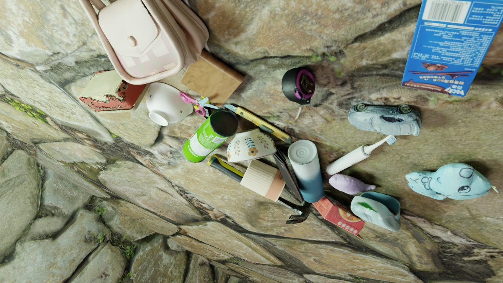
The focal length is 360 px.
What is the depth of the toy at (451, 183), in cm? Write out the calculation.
Endpoints: (409, 187), (485, 177)
Actual size ≈ 14.7 cm
Size in the image = √((485 − 409)² + (187 − 177)²) = 77 px
Depth = focal length × actual size / size in the image = 360 × 14.7 / 77 = 68.7 cm
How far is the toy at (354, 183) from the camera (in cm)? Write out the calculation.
Endpoints: (333, 174), (373, 189)
Actual size ≈ 9.8 cm
Size in the image = √((373 − 333)² + (189 − 174)²) = 43 px
Depth = focal length × actual size / size in the image = 360 × 9.8 / 43 = 82.0 cm
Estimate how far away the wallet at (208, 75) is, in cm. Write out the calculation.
Endpoints: (189, 65), (232, 94)
Actual size ≈ 10.1 cm
Size in the image = √((232 − 189)² + (94 − 65)²) = 52 px
Depth = focal length × actual size / size in the image = 360 × 10.1 / 52 = 69.9 cm
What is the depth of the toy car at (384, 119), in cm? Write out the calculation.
Endpoints: (348, 119), (421, 121)
Actual size ≈ 12.6 cm
Size in the image = √((421 − 348)² + (121 − 119)²) = 73 px
Depth = focal length × actual size / size in the image = 360 × 12.6 / 73 = 62.1 cm
